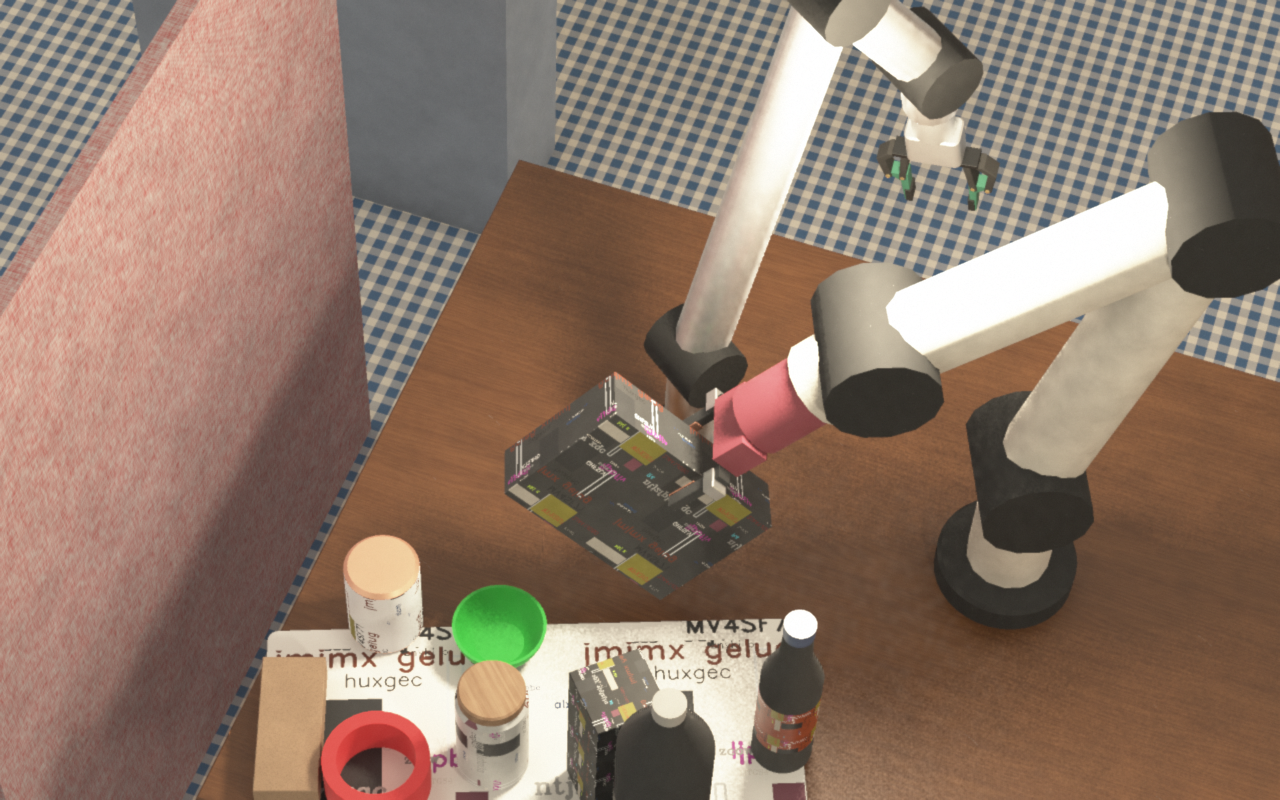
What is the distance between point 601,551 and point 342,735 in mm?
305

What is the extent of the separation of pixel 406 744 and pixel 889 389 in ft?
1.961

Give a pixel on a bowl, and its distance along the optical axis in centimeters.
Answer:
(499,625), 271.8 centimeters

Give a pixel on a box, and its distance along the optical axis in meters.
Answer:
(290, 728), 2.610 meters

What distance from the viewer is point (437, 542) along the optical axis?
2779mm

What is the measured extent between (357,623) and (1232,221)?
95.2cm

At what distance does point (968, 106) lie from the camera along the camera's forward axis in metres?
4.041

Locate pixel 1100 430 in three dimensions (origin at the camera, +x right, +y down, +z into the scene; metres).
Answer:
(0.427, 0.028, 2.512)

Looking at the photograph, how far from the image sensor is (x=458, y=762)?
2610 millimetres

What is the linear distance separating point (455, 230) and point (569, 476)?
53.49 inches

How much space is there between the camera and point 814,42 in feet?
7.864

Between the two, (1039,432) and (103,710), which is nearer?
(1039,432)

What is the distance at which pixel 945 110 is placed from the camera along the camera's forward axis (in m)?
2.546

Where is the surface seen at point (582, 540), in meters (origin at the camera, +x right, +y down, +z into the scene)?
(-0.056, 0.136, 2.624)

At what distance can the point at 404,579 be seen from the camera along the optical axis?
103.22 inches

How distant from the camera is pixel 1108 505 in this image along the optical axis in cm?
283.4

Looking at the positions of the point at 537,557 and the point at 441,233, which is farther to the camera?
the point at 441,233

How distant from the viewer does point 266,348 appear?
312.3cm

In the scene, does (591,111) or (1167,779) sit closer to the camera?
(1167,779)
